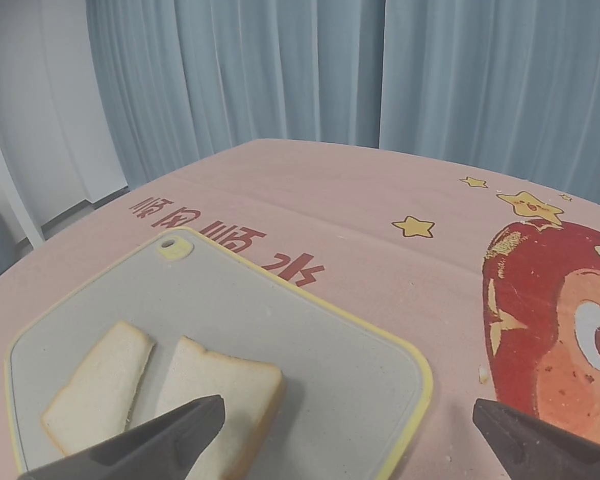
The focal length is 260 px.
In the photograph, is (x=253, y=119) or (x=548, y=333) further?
(x=253, y=119)

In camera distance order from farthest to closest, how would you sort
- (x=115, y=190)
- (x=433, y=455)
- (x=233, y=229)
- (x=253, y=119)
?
1. (x=115, y=190)
2. (x=253, y=119)
3. (x=233, y=229)
4. (x=433, y=455)

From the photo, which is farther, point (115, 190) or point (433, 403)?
point (115, 190)

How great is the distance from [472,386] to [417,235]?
0.435 ft

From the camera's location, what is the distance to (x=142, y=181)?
2605 mm

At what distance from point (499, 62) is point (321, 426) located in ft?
3.123

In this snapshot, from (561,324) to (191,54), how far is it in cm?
181.4

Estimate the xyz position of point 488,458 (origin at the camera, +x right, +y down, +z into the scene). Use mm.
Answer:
(71, 86, 66)

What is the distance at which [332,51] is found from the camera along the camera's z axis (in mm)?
855

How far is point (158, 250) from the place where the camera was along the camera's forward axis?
0.757ft

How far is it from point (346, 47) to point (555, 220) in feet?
2.931

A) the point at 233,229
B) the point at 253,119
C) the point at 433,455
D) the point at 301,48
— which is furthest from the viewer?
the point at 253,119

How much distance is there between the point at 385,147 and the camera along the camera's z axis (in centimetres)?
88.2

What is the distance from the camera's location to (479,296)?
13.9cm

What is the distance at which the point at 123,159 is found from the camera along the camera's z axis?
104.46 inches

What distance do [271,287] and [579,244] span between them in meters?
0.282

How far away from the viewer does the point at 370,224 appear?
0.227 meters

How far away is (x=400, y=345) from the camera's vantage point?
4.73 inches

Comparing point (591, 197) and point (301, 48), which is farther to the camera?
point (301, 48)

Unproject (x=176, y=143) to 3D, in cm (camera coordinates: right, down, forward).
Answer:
(-88.6, -69.1, 182.5)

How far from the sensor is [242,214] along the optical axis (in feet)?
0.891

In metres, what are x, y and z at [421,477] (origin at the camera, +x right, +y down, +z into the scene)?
(0.042, 0.089, 0.068)

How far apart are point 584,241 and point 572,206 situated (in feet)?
0.322
